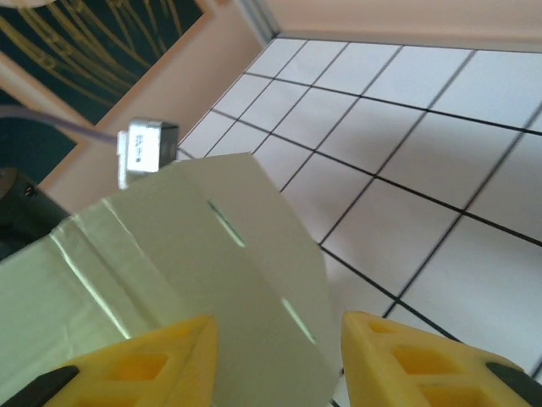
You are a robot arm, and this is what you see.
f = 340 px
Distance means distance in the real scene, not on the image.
distance the spot at (439, 256) and the spot at (513, 259)
Approx. 53 mm.
please estimate depth for the spot at (138, 237)
Approx. 101 mm.
Camera-to-spot at (91, 26) range?
Approx. 560 mm.
Can you estimate how far the spot at (138, 237) is from the spot at (426, 186)?
Approx. 305 mm.
Estimate depth: the spot at (513, 259).
Approx. 262 mm.
